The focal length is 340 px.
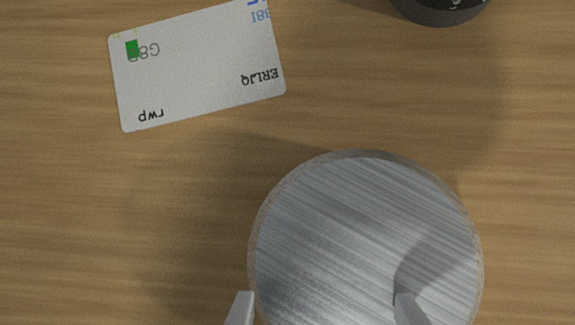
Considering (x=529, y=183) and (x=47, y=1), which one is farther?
(x=47, y=1)

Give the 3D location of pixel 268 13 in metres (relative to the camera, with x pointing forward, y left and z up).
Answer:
(0.168, 0.010, 0.075)

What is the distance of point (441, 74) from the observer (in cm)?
15.7

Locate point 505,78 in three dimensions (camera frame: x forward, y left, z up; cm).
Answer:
(15.3, -9.9, 3.8)

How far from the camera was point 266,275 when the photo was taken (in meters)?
0.122

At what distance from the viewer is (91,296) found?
0.541 feet

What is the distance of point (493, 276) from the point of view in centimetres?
14.6

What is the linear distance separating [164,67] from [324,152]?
0.092 meters

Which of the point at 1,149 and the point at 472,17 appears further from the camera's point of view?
the point at 1,149

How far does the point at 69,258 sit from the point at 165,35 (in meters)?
0.123

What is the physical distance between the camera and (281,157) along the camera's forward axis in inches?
6.35

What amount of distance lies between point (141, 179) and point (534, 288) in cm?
18.6

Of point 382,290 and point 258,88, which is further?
point 258,88

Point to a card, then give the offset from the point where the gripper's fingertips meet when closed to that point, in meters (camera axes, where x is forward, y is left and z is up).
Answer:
(195, 64), offset (0.058, 0.059, 0.097)

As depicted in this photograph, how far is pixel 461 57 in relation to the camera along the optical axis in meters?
0.156

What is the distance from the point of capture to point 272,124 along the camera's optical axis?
0.535 ft

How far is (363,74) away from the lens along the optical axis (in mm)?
161

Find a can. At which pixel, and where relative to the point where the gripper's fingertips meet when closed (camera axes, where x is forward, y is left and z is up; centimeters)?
(363, 244), offset (0.8, -1.5, 1.9)
